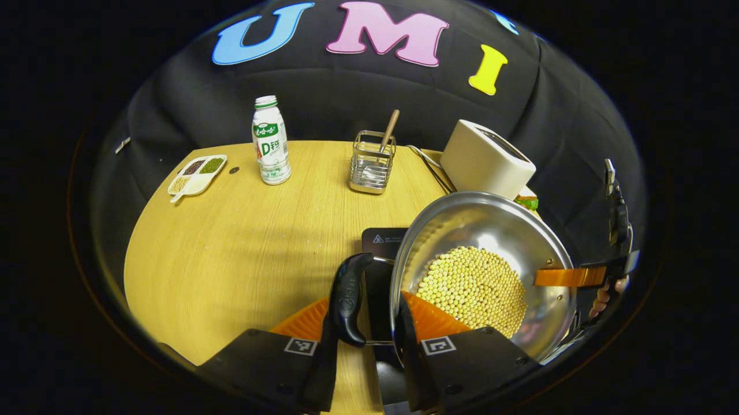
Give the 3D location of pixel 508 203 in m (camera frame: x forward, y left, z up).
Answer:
(0.198, -0.186, 0.012)

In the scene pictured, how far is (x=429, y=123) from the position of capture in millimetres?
581

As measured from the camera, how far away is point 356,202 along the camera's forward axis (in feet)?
1.109

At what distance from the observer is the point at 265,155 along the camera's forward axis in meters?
0.284

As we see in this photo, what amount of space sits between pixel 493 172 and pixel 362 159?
0.803 ft

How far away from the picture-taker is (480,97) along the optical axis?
0.486 m

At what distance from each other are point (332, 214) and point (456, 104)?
2.061 feet

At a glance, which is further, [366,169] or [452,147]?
[452,147]

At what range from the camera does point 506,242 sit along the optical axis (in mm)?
215

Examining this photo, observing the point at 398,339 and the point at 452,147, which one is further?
the point at 452,147

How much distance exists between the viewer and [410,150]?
1.715 feet

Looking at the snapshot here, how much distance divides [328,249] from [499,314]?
0.258m

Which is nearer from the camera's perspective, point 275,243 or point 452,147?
point 275,243

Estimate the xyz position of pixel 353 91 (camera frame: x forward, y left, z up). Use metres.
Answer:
(0.464, 0.050, 0.422)

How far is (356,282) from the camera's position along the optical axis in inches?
4.12

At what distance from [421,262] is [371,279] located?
0.186ft

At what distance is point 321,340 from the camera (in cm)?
6.8
